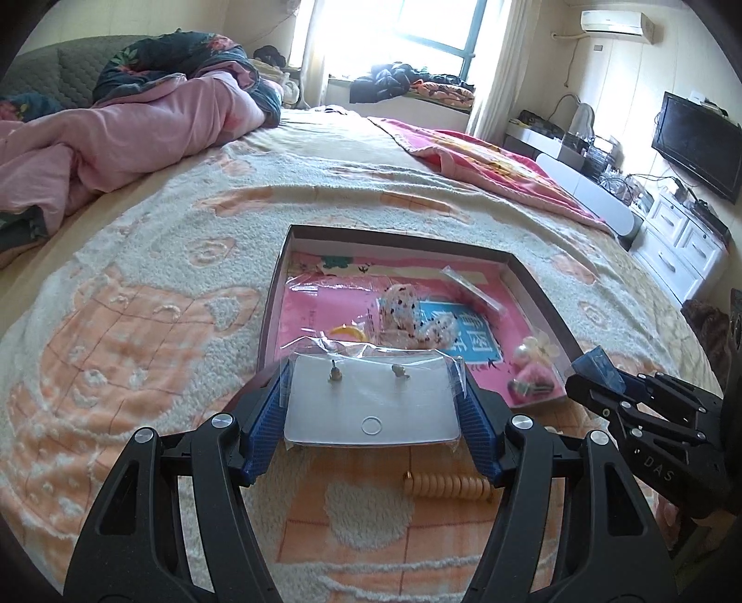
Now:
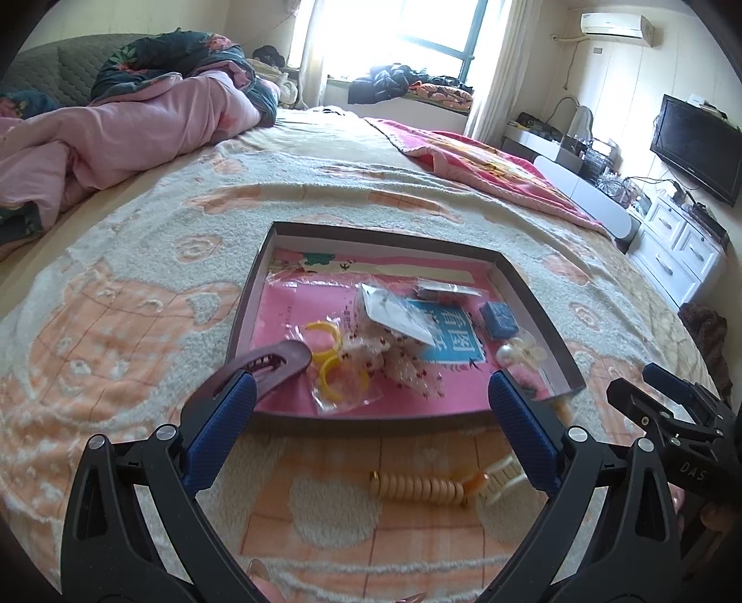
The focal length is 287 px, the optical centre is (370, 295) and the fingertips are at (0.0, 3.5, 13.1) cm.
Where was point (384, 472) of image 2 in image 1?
[416, 472]
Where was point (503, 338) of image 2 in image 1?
[518, 338]
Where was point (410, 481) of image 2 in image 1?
[441, 479]
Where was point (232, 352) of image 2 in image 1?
[262, 358]
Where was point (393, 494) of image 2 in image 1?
[425, 493]
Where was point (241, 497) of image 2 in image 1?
[277, 504]
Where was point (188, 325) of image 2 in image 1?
[208, 331]
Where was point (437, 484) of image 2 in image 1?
[466, 481]
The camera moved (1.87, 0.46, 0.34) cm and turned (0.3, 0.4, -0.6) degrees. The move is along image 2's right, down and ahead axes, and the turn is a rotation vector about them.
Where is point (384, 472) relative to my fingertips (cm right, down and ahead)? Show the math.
Same point in image 1: (416, 472)
Lens distortion: too large to triangulate
Depth by eye ≈ 16.3 cm
Right of the camera ≈ 1.0 cm
Down from the camera ≈ 11.7 cm
From the fingertips = (right, down, depth) - fingertips = (1.0, 11.7, 16.3) - (0.0, 3.5, 13.1) = (1.0, 8.2, 3.2) cm
Is that point where the fingertips would close? no
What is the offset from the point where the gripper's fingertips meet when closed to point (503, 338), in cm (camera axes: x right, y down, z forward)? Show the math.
Same point in image 1: (518, 338)
Lens distortion: too large to triangulate
Depth by eye ≈ 26.5 cm
Right of the camera ≈ 13.5 cm
Down from the camera ≈ 4.3 cm
From the fingertips = (right, down, depth) - fingertips = (13.5, 4.3, 26.5) - (0.0, 3.5, 13.1) = (13.5, 0.8, 13.4) cm
Is that point where the fingertips would close? no
